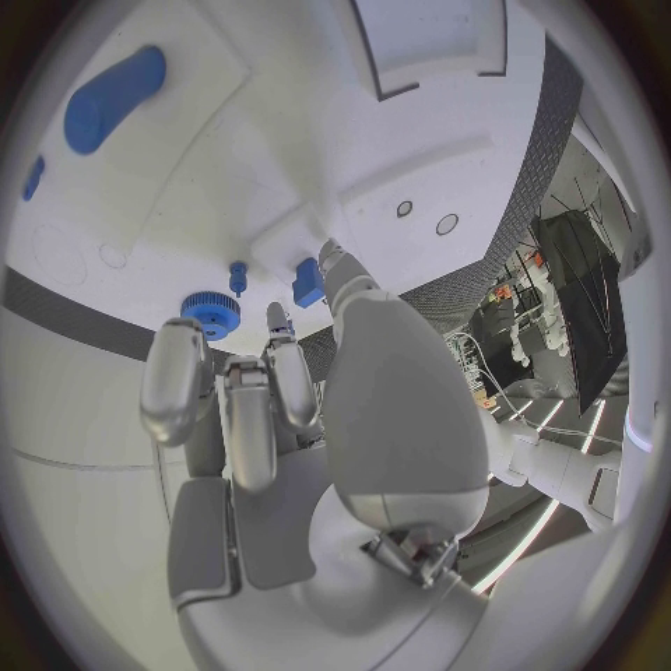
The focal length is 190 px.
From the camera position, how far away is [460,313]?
40.5 cm

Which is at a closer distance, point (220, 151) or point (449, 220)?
point (220, 151)

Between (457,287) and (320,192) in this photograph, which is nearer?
(320,192)

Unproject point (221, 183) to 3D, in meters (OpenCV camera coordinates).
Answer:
(-0.061, -0.069, 0.084)

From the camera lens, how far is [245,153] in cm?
7.5

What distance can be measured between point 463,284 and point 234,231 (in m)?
0.338

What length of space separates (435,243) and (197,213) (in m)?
0.198

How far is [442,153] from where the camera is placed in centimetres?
8.6

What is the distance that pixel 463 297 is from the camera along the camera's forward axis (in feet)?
1.052

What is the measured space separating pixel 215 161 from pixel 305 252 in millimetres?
81

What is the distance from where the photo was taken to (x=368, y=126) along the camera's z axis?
76 millimetres

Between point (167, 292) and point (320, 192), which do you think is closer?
point (320, 192)

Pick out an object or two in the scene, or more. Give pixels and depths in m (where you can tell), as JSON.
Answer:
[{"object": "small blue block", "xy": [308, 280], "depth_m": 0.137}, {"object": "blue gear", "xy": [213, 312], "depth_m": 0.162}, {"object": "small blue peg", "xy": [239, 274], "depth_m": 0.138}, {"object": "blue cylinder", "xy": [115, 98]}]

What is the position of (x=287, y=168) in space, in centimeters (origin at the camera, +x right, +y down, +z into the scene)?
(-2.4, -7.6, 8.9)

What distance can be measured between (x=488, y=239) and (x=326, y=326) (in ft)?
0.802

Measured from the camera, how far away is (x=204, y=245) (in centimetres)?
11.3

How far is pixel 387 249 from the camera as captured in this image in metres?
0.157

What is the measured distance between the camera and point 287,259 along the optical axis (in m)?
0.141
